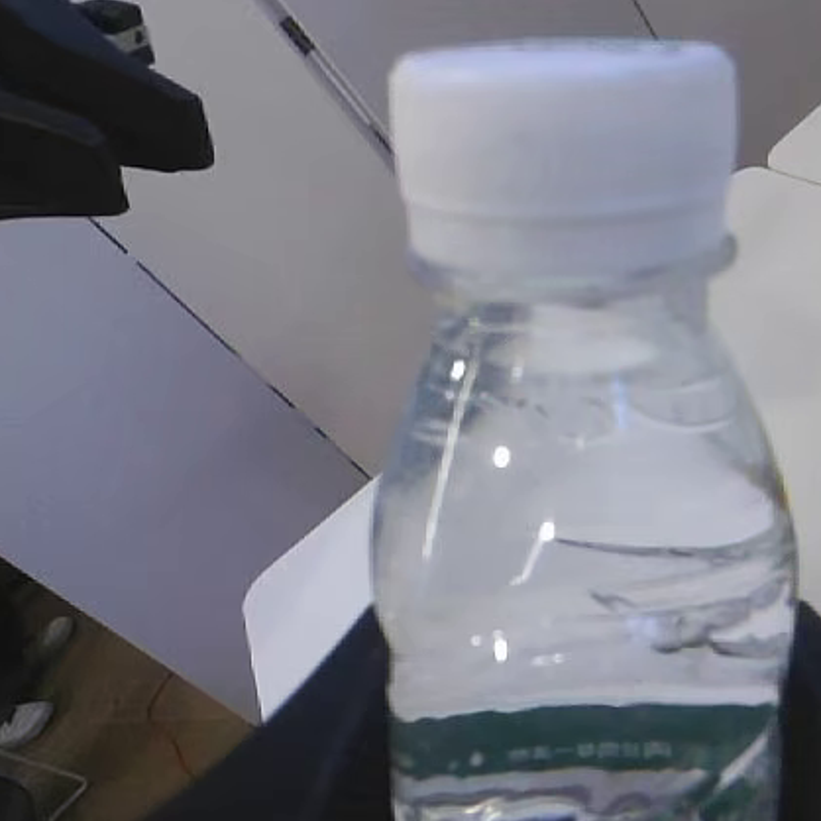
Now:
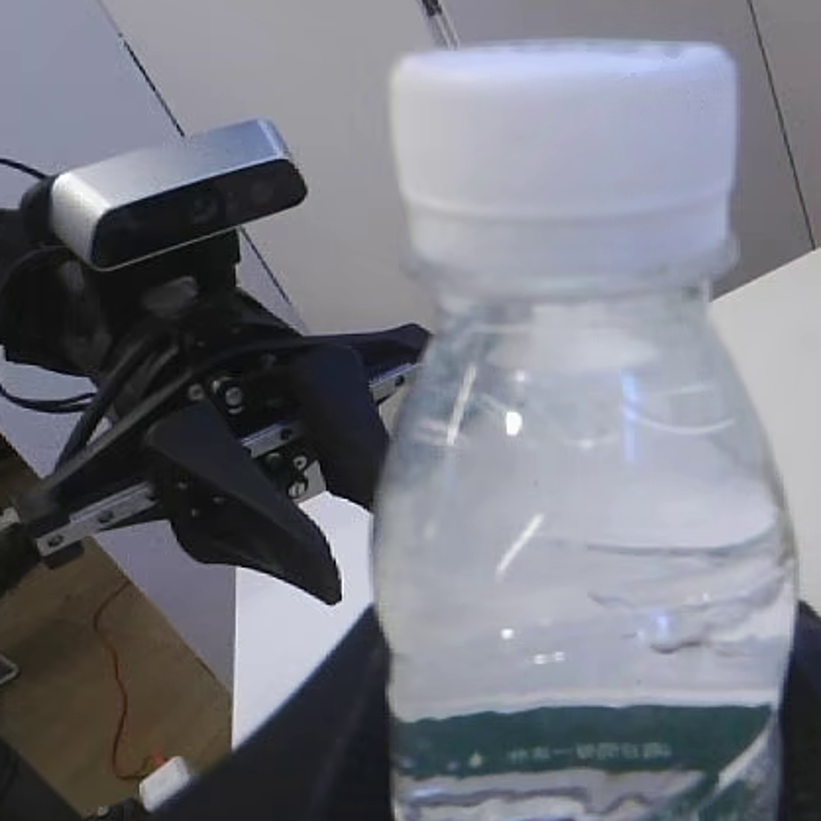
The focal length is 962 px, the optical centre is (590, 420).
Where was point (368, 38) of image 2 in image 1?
[251, 89]
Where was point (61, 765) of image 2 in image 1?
out of view
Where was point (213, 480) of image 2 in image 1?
moved
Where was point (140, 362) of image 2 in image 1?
moved
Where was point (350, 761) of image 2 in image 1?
on the gripper
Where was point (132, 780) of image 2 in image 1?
out of view
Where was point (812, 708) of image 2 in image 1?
on the gripper
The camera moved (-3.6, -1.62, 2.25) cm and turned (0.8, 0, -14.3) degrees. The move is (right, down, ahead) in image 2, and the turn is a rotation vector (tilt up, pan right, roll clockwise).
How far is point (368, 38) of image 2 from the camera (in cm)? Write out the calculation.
Same point in image 1: (251, 89)
Lens distortion: small
Without the rotation = (251, 89) rotated by (-0.8, 0, 14.3) degrees = (343, 31)
Shift in x = 343 - 368 = -25 px
Pixels from centre = 343 - 590 = -247 px
Depth = (focal length * move right - pixels from centre * move ahead) / shift = (962 * (-3.6) - (-247) * 2.25) / (-25) = (-3463.2 - (-555.75)) / (-25) = -2907.45 / (-25) = 116.3 cm
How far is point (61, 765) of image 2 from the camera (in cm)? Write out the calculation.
Same point in image 1: out of view, so can't triangulate
Estimated depth ≈ 206.7 cm
